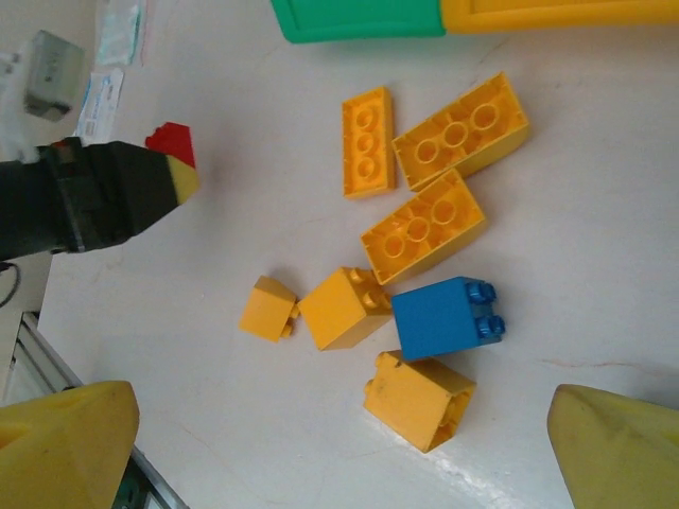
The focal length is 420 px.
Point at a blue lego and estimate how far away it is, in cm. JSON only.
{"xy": [447, 317], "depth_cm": 18.8}
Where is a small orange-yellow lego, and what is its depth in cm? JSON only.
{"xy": [272, 310], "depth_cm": 27.3}
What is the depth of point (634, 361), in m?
0.17
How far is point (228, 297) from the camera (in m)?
0.33
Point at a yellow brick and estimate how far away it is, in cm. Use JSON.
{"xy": [420, 398], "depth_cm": 19.1}
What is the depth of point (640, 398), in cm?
16.7
